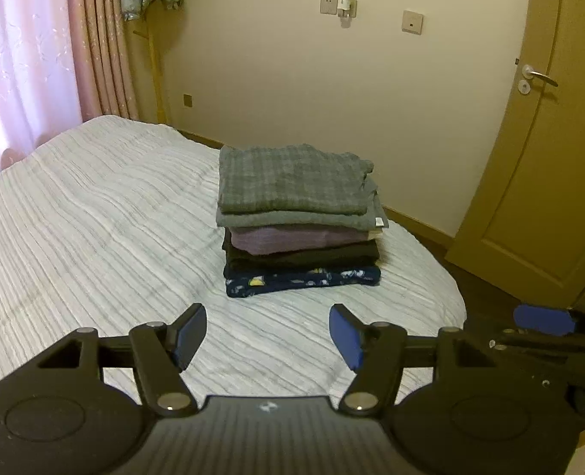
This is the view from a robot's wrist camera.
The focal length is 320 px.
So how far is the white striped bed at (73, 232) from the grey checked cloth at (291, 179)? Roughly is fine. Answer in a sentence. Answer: The vector from the white striped bed at (73, 232) to the grey checked cloth at (291, 179) has a length of 0.6 metres.
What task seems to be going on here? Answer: Folding and stacking laundry
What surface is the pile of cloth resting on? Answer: A bed with a white striped cover
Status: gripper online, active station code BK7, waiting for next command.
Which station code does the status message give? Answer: The status message gives station code BK7.
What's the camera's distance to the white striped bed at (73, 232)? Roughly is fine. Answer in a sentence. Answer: From the viewpoint of this photo, the white striped bed at (73, 232) is 0.7 metres away.
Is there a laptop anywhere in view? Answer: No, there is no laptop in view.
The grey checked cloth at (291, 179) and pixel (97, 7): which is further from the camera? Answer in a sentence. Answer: Of the grey checked cloth at (291, 179) and pixel (97, 7), the more distant from the viewpoint is pixel (97, 7).
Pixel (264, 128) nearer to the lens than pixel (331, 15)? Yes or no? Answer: no
